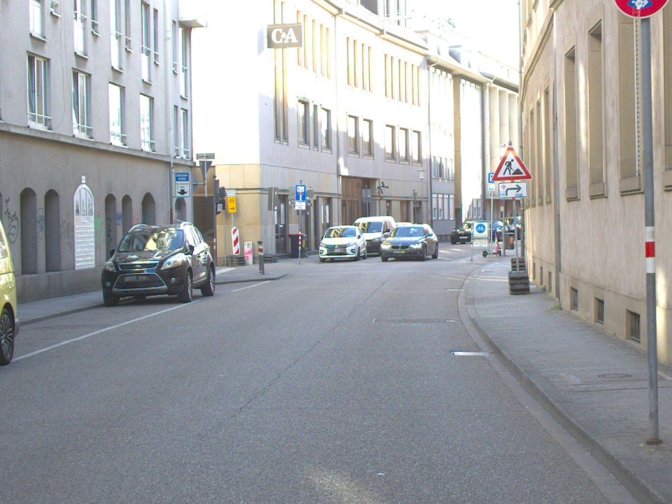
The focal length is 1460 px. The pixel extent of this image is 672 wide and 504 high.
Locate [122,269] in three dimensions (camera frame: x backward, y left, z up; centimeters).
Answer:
(-3035, 443, -37)

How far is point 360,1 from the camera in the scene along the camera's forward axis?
77.4m

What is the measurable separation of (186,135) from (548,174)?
14749 mm

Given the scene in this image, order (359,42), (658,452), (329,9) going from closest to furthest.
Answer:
(658,452)
(329,9)
(359,42)

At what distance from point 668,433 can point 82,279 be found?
24.4 metres

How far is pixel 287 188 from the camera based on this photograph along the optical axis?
59.6 meters

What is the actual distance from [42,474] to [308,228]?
55913 mm

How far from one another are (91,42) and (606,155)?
59.1 feet

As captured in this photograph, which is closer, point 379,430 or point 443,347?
point 379,430

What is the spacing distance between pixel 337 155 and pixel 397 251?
556 inches

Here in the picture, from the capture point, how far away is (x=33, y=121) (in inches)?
1178

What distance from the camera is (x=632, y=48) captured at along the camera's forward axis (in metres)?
16.8

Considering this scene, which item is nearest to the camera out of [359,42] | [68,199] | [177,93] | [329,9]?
[68,199]

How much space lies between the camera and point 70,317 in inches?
1074

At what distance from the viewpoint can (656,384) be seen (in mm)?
13169

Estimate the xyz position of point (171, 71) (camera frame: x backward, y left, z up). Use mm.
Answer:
(-43004, 4822, 5265)

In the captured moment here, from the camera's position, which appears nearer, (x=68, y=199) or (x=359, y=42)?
(x=68, y=199)

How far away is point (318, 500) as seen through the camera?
326 inches

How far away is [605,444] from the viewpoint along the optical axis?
991 centimetres

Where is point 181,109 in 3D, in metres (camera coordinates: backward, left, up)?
(-43.97, 4.63, 4.26)

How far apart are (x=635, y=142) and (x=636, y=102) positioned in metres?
0.45

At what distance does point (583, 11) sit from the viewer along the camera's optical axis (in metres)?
21.7

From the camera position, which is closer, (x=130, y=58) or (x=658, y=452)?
(x=658, y=452)
